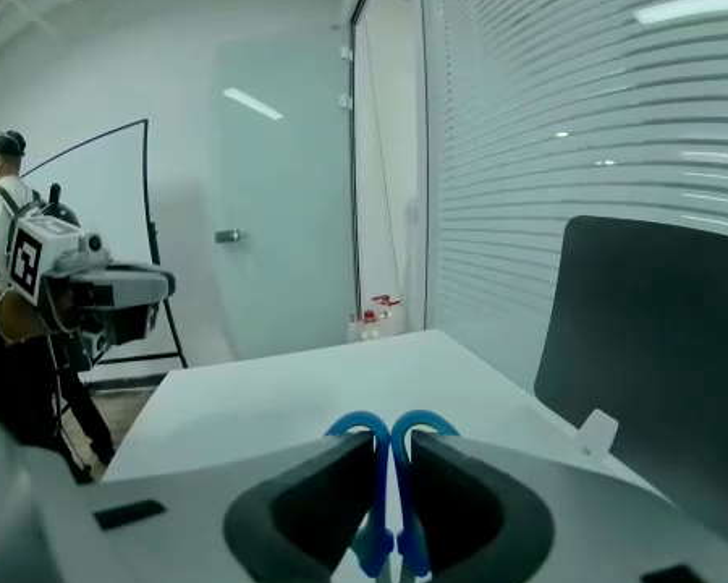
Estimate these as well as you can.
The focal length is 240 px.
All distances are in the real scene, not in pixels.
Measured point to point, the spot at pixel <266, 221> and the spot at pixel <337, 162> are 0.5 m apart.
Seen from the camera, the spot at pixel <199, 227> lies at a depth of 1.4 m.
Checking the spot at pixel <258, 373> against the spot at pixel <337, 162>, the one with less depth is the spot at pixel <258, 373>.
